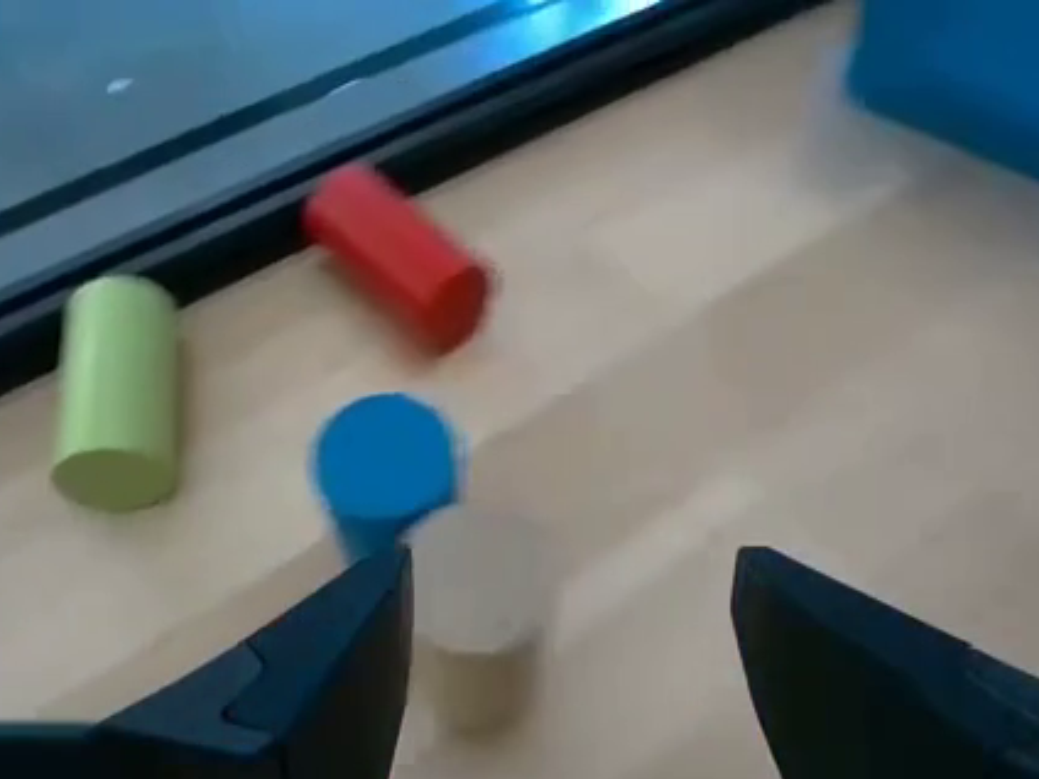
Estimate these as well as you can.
### Tell me the actual length of the red cylinder at 395,253.
6.7 centimeters.

### What does the blue-topped upright cylinder at 393,461 measure across?
2.8 centimeters.

### More than 7.4 centimeters wide: is that true of the red cylinder at 395,253?
No.

### How long is it, the yellow-green cylinder at 118,388?
6.7 centimeters.

